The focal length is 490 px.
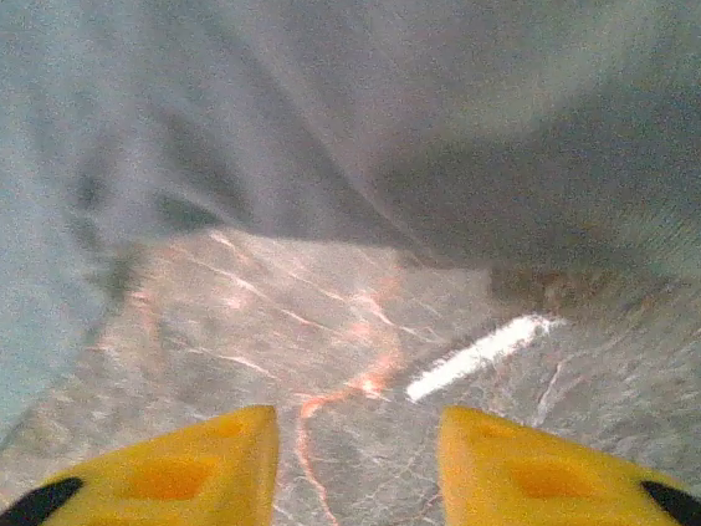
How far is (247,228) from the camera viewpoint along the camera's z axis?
12.9cm

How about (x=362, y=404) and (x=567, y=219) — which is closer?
(x=567, y=219)

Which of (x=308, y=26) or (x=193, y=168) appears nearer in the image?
(x=308, y=26)

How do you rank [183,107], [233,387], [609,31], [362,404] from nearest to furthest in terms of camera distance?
[609,31] → [183,107] → [362,404] → [233,387]

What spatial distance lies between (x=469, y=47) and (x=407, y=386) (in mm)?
84

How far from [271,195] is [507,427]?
7.5cm

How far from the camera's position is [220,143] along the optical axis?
121 mm

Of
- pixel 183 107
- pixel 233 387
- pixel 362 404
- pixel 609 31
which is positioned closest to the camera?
pixel 609 31

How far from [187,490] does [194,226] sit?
0.259ft

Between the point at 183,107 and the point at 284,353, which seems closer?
the point at 183,107

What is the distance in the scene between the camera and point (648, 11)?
0.248ft

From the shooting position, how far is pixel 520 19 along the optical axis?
83mm

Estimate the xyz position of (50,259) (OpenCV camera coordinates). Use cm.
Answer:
(-10.6, -0.1, 17.2)

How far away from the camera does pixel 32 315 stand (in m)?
0.193

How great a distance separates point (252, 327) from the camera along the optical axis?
0.145 meters

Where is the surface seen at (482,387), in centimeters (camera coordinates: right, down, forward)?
(3.3, 3.1, 12.1)

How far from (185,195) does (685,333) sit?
0.402 ft

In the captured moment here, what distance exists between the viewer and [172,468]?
0.242 feet

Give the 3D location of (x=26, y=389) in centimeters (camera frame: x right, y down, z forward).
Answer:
(-14.6, 5.7, 22.2)

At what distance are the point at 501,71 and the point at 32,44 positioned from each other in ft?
0.413

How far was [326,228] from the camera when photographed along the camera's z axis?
119 mm

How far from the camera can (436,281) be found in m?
0.113

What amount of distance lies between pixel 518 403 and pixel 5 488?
1.016 feet
